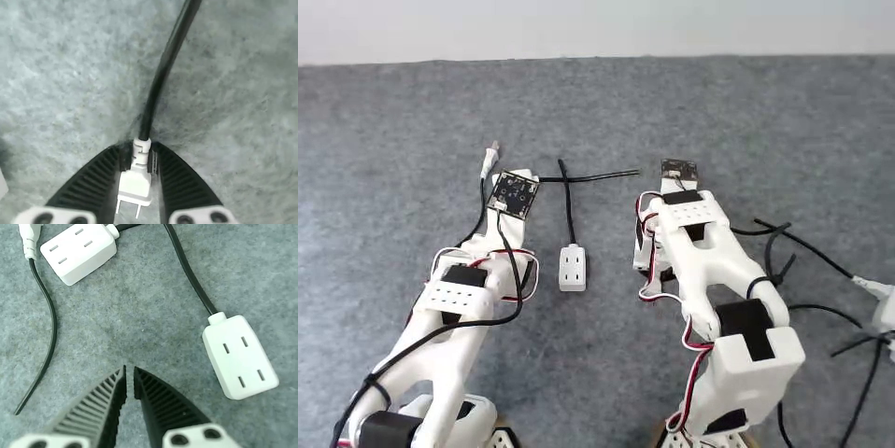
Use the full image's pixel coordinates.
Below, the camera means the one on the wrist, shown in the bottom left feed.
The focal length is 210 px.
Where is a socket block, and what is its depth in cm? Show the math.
Position in the image: (240, 356)
Opposite edges: (220, 312), (254, 394)
Apparent span = sqrt((254 - 220)^2 + (394 - 312)^2) = 89 px
Actual span: about 5.6 cm
Distance from the camera = focal length * actual span / apparent span = 210 * 5.6 / 89 = 13.2 cm
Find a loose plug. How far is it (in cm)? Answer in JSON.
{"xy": [29, 238], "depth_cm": 17.5}
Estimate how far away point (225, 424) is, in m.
0.14
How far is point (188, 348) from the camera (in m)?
0.16
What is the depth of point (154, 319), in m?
0.17
